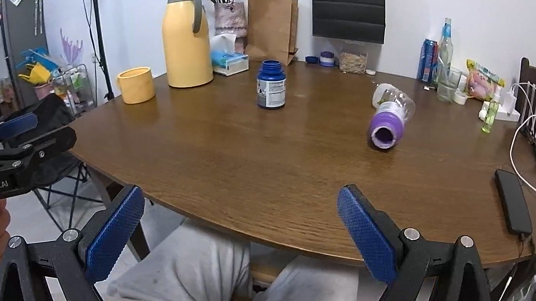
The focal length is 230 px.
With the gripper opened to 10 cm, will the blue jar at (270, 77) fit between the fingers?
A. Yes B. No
A. Yes

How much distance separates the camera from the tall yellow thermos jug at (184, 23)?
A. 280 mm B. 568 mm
B. 568 mm

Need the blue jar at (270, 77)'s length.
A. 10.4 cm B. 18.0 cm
A. 10.4 cm

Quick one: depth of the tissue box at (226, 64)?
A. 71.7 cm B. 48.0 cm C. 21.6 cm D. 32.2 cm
A. 71.7 cm

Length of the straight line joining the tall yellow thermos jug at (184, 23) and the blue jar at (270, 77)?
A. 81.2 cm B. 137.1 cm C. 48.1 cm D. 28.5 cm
D. 28.5 cm

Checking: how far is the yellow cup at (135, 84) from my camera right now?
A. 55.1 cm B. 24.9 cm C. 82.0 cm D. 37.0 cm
A. 55.1 cm

